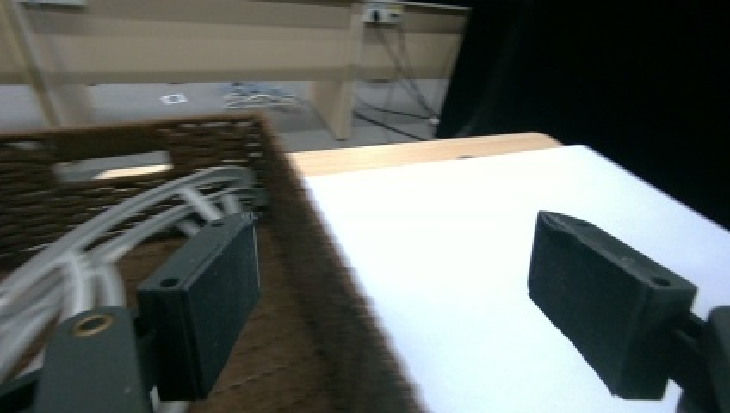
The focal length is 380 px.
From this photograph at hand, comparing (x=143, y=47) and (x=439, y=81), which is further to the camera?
(x=439, y=81)

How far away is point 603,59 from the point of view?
1116 millimetres

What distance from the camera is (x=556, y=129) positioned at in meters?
1.29

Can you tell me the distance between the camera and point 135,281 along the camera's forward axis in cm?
32.3

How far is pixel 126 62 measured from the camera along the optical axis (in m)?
1.37

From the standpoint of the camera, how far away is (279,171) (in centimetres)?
30.9

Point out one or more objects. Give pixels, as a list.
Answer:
- hangers [81,250]

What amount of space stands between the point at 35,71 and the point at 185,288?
1.68m

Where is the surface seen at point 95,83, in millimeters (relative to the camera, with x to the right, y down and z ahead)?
(-1003, -459, 1377)

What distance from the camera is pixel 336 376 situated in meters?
0.26

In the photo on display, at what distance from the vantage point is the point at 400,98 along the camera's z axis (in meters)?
2.31

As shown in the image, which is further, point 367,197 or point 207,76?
point 207,76

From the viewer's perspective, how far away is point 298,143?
185.5 cm

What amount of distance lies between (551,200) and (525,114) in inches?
39.78

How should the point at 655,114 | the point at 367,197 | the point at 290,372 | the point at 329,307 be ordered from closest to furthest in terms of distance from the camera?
the point at 329,307
the point at 290,372
the point at 367,197
the point at 655,114

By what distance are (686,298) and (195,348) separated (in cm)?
8.8

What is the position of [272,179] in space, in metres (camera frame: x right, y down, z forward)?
(-0.084, -0.025, 0.340)

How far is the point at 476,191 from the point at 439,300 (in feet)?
0.71
